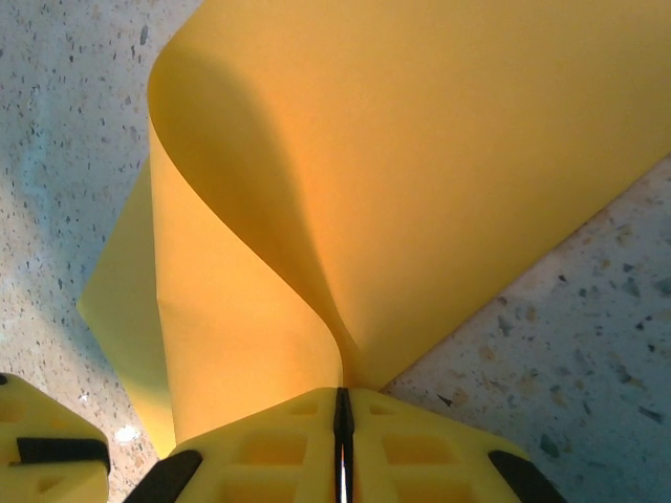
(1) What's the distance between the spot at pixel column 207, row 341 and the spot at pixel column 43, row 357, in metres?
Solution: 0.119
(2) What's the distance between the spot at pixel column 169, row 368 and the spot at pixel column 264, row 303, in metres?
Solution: 0.051
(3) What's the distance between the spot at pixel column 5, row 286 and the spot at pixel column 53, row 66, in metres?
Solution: 0.111
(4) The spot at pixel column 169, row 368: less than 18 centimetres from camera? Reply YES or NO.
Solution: YES.
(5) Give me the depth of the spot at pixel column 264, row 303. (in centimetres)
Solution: 10.3
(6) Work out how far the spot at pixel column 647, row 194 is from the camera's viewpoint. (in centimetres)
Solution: 6.3
